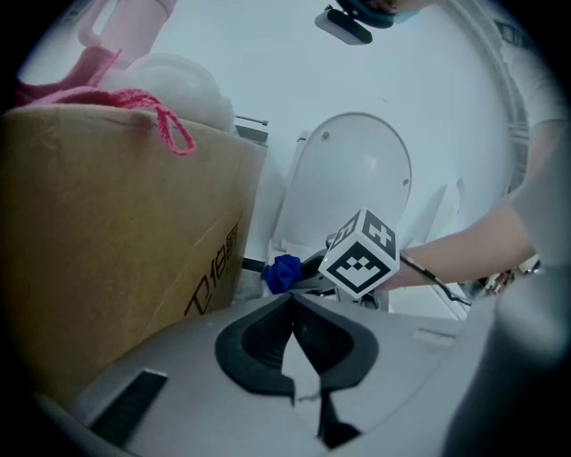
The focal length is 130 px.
Q1. Where along the depth axis is the upright lid near (351, 174), counting from the camera in cm? Leave out the unit.
A1. 30.8

Q2. distance camera the surface at (357, 150)
I need it in cm. Leave out the unit.
A2. 28.2

Q3. How far is the surface at (240, 209) beyond the surface at (200, 207) as seen from the camera in cm? Leave out the unit.
A3. 21.3

Q4. Give me the depth of the surface at (252, 236). I need it in cm. Leave out the unit.
A4. 66.9

Q5. So how far away from us is the surface at (262, 253) in this picture in cm? Leave out the unit.
A5. 72.7

Q6. Would you say the surface at (215, 278) lies more than 30 cm from where the camera is?
A6. No.

Q7. Depth reading at the surface at (276, 238) in cm? Leave out the unit.
A7. 37.5

